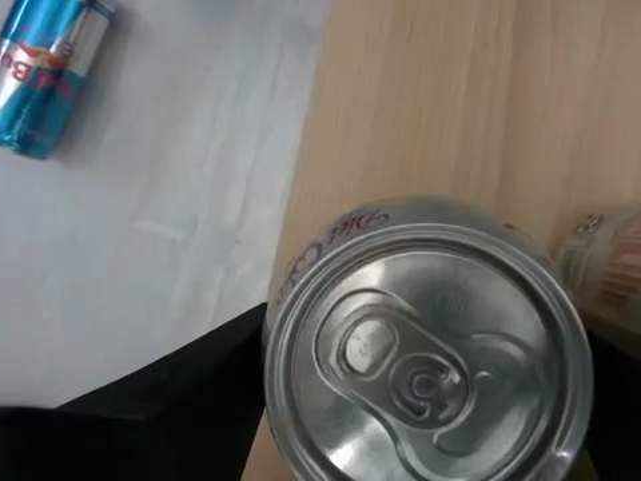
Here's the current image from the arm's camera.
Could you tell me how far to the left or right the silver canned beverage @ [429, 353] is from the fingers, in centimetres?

0.2 right

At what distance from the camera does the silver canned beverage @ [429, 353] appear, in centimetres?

8.2

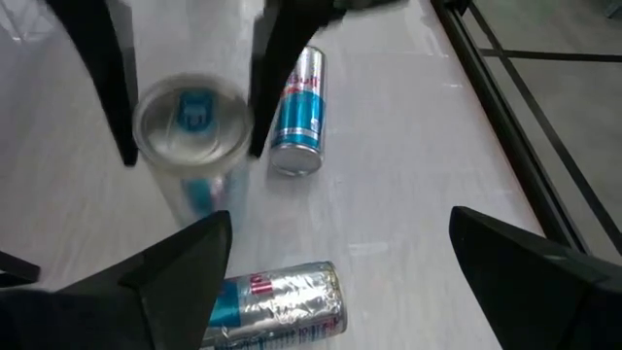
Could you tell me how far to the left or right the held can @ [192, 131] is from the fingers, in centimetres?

6.1 left

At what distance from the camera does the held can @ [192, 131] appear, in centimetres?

13.4

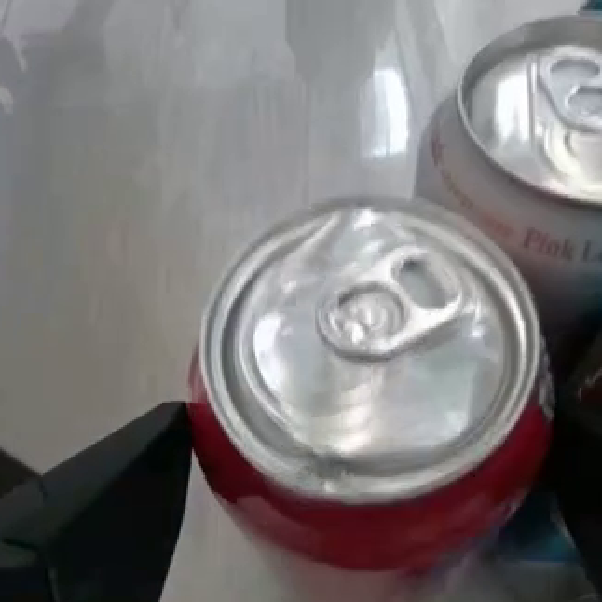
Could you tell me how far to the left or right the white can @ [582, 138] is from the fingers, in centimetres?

4.3 right

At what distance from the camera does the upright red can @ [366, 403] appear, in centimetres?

8.7

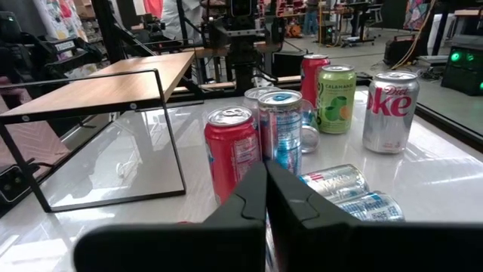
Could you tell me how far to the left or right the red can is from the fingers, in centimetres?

2.1 left

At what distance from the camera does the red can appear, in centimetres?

27.0

